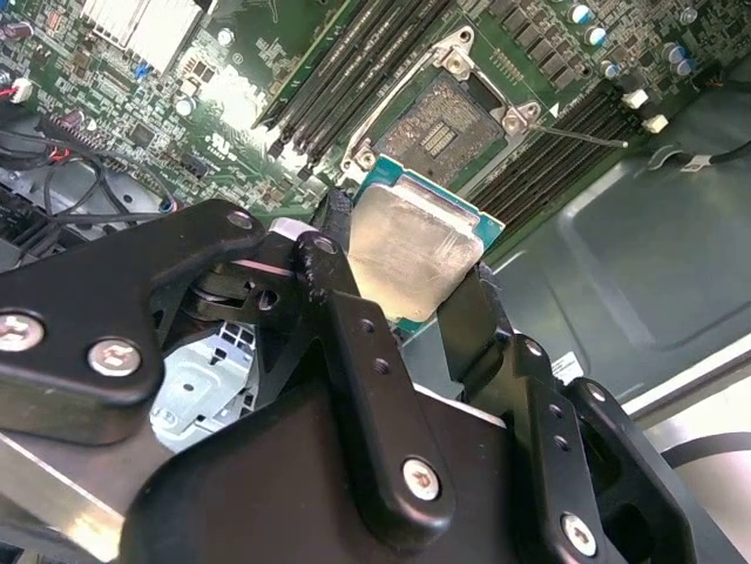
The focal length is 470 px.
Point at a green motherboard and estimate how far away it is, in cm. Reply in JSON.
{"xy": [243, 99], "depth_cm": 25.9}
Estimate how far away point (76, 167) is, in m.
0.289
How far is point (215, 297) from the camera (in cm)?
10.0
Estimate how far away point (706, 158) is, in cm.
23.0
